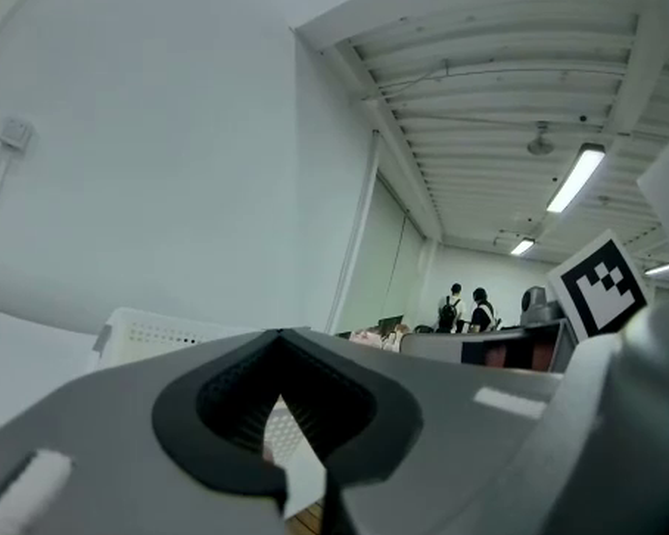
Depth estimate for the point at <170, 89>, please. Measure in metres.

around 0.49 m

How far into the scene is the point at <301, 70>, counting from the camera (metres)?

around 0.97 m

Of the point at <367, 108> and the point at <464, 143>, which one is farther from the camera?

the point at <464, 143>

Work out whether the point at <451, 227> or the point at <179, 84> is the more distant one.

the point at <451, 227>

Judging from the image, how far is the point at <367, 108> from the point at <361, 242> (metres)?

around 1.30 m

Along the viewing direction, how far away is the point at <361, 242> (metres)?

around 2.36 m

